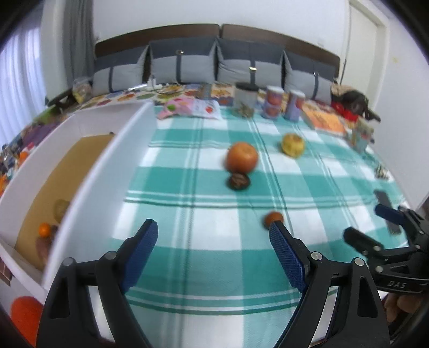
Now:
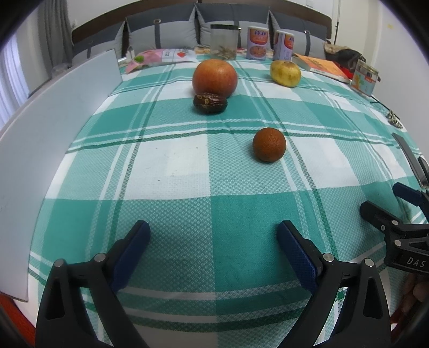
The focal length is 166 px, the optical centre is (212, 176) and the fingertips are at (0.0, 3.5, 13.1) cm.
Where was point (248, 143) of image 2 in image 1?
[262, 218]
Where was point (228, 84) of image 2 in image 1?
[252, 166]
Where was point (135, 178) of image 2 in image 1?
[196, 236]
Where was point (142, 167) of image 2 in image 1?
[199, 228]
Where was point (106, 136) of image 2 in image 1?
[162, 196]
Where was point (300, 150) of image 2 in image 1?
[292, 221]
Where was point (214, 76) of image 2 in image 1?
[243, 161]
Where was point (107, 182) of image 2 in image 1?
[175, 236]
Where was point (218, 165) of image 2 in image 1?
[245, 231]
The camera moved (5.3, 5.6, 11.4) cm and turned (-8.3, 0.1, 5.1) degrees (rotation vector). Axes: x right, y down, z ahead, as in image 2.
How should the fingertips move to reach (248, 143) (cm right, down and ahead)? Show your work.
In image 1: (262, 218)
Lens distortion: too large to triangulate
Estimated depth ≈ 16.6 cm
Right of the camera ≈ 3.8 cm
Down from the camera ≈ -3.4 cm
From the fingertips = (right, down, depth) − fingertips = (3.8, -3.4, 16.6) − (0.0, 3.5, 13.1) = (3.8, -6.9, 3.5) cm
Between the fingers? no
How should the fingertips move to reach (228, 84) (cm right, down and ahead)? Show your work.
In image 1: (252, 166)
Lens distortion: too large to triangulate
Estimated depth ≈ 20.4 cm
Right of the camera ≈ 2.3 cm
Down from the camera ≈ -12.9 cm
From the fingertips = (right, down, depth) − fingertips = (2.3, -12.9, 20.4) − (0.0, 3.5, 13.1) = (2.3, -16.4, 7.3) cm
Between the fingers? no
